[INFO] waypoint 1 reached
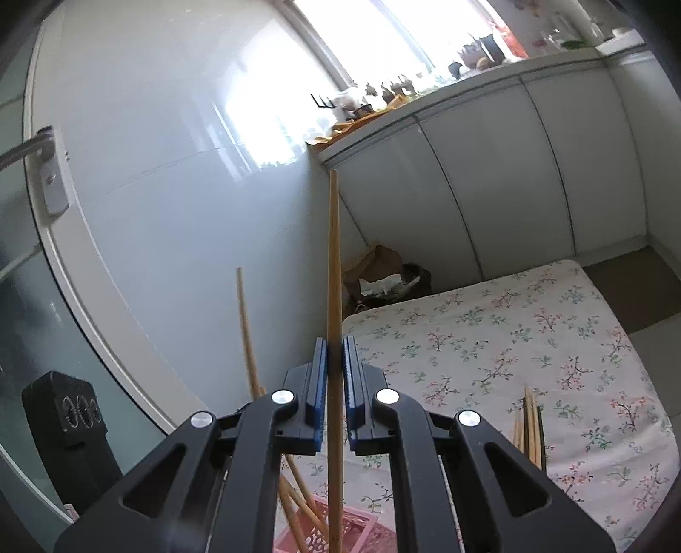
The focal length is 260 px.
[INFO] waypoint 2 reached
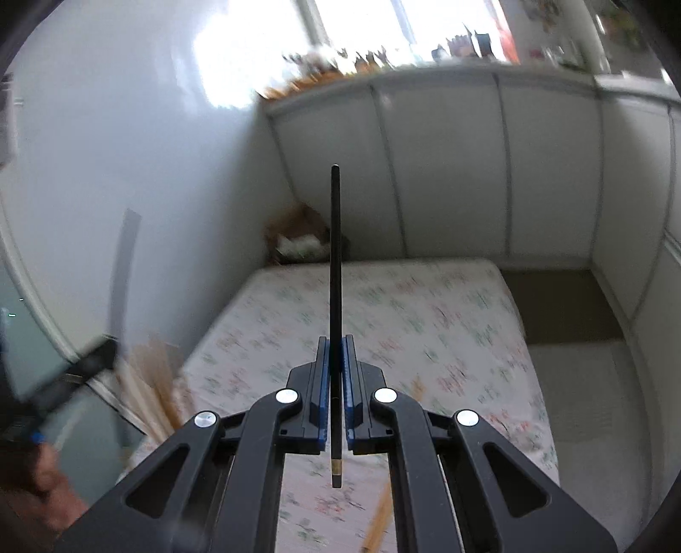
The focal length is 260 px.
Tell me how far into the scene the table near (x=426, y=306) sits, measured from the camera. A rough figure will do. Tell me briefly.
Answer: Its depth is about 43 cm.
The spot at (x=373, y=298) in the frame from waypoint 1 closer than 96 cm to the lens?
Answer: Yes
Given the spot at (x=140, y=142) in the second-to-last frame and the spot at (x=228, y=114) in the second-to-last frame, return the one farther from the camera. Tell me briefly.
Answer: I think the spot at (x=228, y=114) in the second-to-last frame.
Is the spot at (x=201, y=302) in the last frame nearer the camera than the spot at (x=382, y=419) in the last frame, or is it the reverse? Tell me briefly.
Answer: That would be the spot at (x=382, y=419) in the last frame.
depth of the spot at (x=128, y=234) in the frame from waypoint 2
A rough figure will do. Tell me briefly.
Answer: About 43 cm from the camera.
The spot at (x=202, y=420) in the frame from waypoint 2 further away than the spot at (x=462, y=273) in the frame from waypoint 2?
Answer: No
